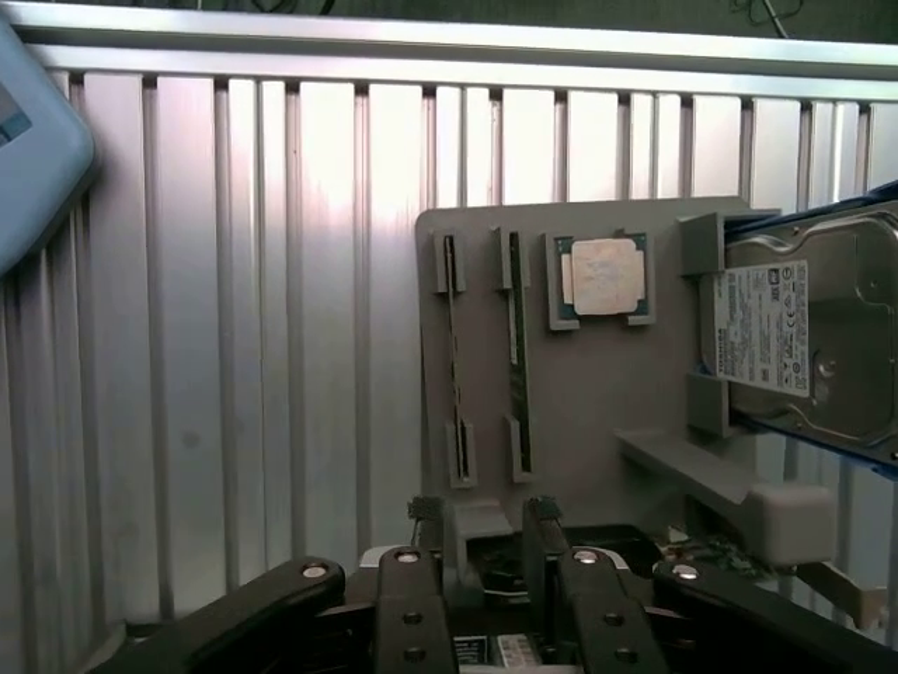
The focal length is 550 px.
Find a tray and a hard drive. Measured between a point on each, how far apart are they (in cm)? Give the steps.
Tray: pixel (604, 407), depth ≈ 33.7 cm
Hard drive: pixel (806, 346), depth ≈ 24.6 cm
Difference in the image plane ≈ 7.6 cm
Depth difference = 33.7 − 24.6 = 9.1 cm
Straight-line distance = √(difference in the image plane² + depth difference²) = √(7.6² + 9.1²) = 11.9 cm
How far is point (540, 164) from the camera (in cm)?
33.3
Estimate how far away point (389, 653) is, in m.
0.076
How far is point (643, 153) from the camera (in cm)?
33.8
